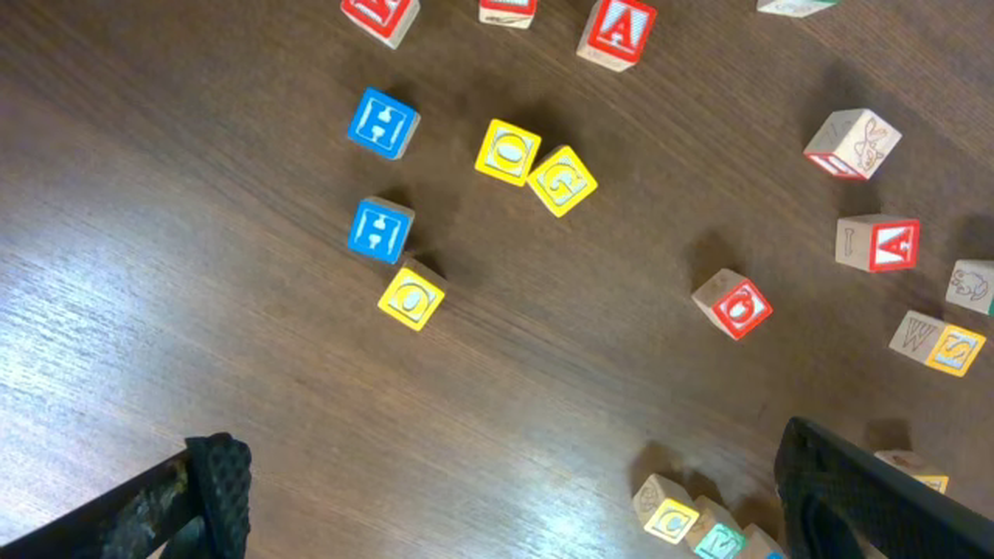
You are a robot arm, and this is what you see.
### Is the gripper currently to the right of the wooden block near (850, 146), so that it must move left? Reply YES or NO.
NO

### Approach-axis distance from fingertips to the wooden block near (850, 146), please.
22.9 cm

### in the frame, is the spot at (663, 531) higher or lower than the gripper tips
lower

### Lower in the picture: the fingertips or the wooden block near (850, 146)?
the fingertips

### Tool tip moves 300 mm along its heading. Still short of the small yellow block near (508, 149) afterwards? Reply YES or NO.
NO

